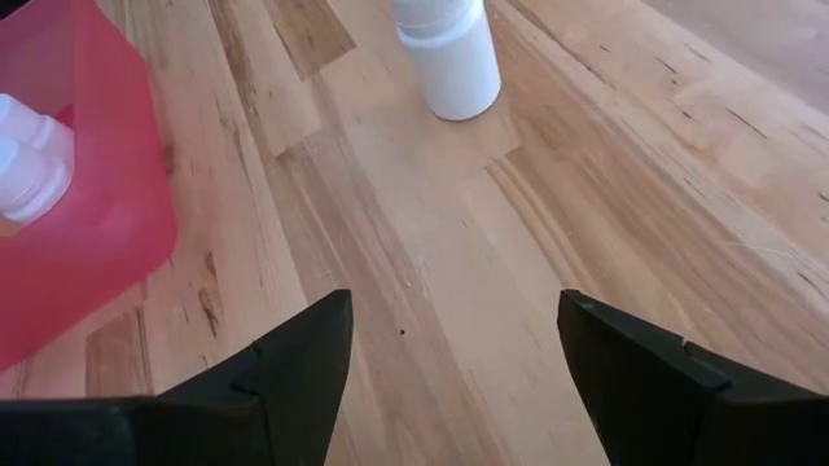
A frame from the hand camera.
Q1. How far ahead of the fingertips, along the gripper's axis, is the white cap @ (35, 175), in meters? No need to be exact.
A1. 0.11m

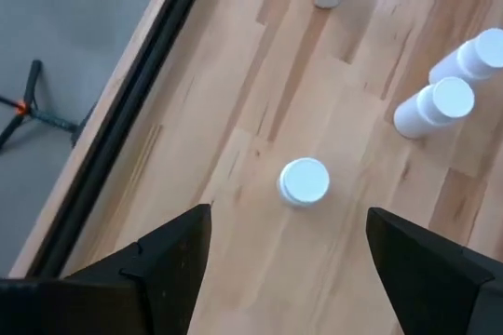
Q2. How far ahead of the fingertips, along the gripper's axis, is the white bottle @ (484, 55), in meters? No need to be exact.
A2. 0.18m

